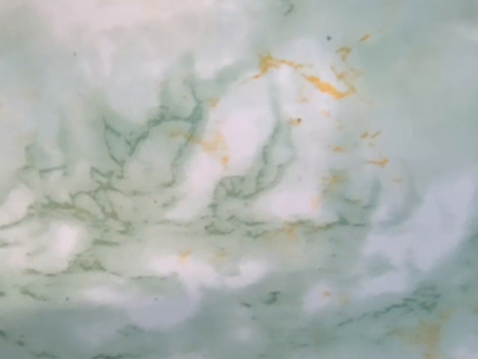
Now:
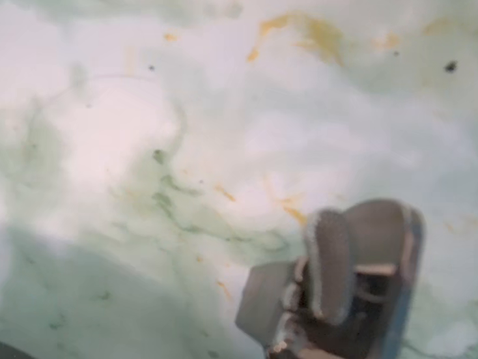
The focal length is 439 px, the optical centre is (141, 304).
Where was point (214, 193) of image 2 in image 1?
out of view
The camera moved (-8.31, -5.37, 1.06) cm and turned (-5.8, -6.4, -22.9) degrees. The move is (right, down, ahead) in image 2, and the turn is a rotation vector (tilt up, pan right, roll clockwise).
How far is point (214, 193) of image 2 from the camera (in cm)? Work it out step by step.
Match in image 1: out of view, so can't triangulate
Depth ≈ 11.1 cm
